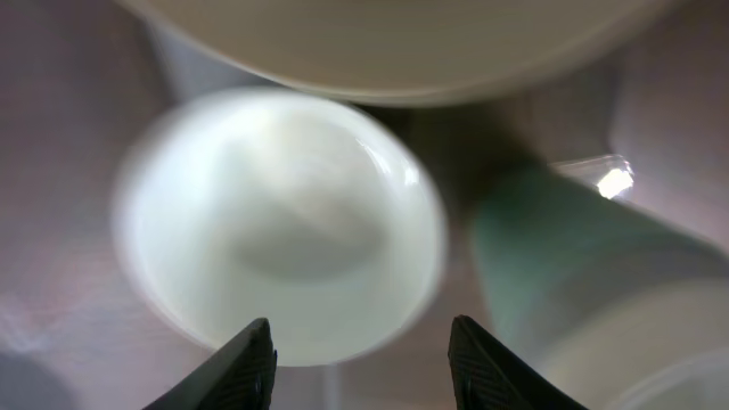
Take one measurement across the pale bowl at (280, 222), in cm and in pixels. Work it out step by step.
Real span ≈ 18.5 cm
Edges: (117, 184), (443, 268)
Span in the image = sqrt((443 - 117)^2 + (268 - 184)^2) = 337 px
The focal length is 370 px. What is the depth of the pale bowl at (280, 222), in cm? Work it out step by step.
Distance from the camera = focal length * real span / span in the image = 370 * 18.5 / 337 = 20.3 cm
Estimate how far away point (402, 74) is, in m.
0.17
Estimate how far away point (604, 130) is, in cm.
18.5
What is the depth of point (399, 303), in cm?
23.3
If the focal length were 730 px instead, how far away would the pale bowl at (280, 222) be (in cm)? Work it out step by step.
Distance from the camera = focal length * real span / span in the image = 730 * 18.5 / 337 = 40.1 cm
